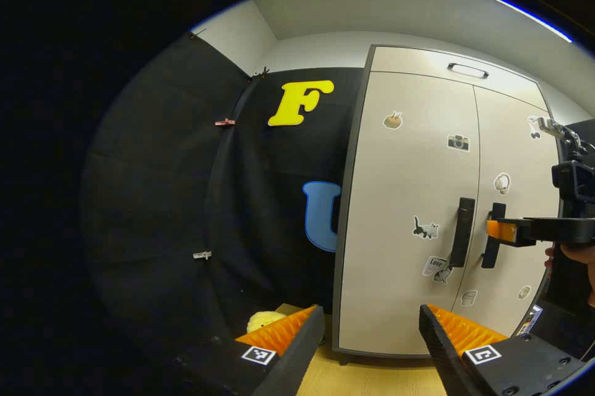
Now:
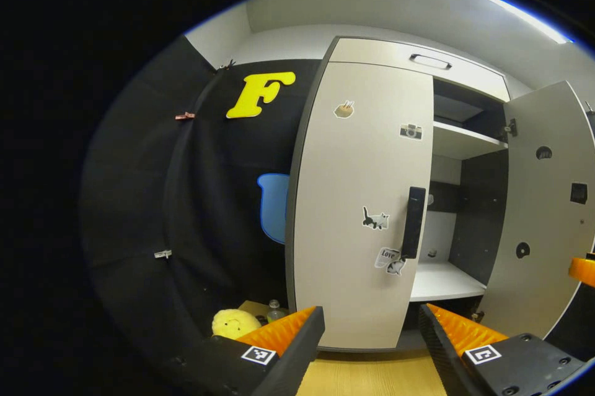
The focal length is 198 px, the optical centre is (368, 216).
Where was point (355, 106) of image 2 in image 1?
[403, 117]
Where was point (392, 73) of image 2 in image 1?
[434, 83]
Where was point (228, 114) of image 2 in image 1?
[270, 122]
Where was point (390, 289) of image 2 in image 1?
[435, 296]
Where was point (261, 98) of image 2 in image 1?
[302, 106]
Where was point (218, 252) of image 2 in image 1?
[259, 255]
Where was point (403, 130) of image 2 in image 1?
[450, 141]
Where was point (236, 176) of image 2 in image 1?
[281, 183]
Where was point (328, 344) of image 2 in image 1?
[365, 350]
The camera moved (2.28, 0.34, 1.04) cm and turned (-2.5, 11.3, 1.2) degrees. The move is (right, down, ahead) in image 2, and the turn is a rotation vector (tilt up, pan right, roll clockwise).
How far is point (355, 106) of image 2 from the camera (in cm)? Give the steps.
In image 1: (403, 117)
Lens distortion: too large to triangulate
Depth ≈ 34.4 cm
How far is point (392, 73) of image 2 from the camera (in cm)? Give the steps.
In image 1: (434, 83)
Lens distortion: too large to triangulate
Depth ≈ 34.4 cm
